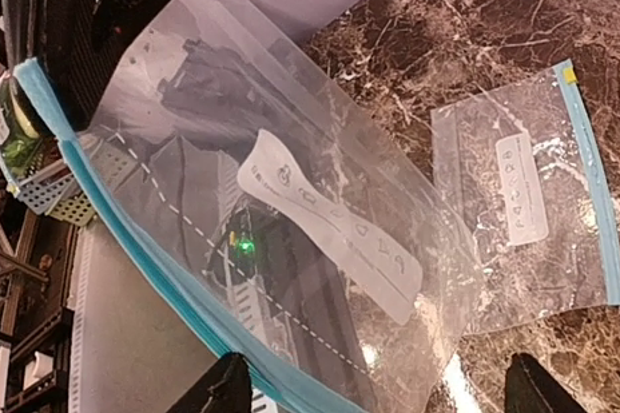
Prompt: Sideways, where's the white label at (517, 171) compared to the fingertips in millimetres?
Response: 102 millimetres to the right

Prompt: Determine the axial distance between the fingertips and the white label at (517, 171). Use millimetres.
Response: roughly 224 millimetres

